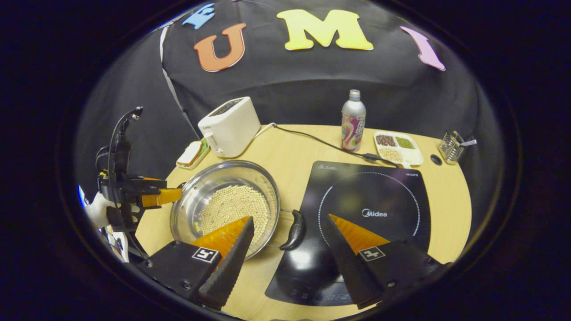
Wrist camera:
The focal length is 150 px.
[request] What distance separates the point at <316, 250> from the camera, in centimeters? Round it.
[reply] 20 cm
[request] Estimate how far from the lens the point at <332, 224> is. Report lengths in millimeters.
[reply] 125 mm
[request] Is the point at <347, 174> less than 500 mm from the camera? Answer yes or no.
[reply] Yes
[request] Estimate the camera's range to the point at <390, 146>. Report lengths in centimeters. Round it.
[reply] 37 cm
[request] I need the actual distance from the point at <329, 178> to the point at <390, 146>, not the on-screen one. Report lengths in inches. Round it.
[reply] 11 in
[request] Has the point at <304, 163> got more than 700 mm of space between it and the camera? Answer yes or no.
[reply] No
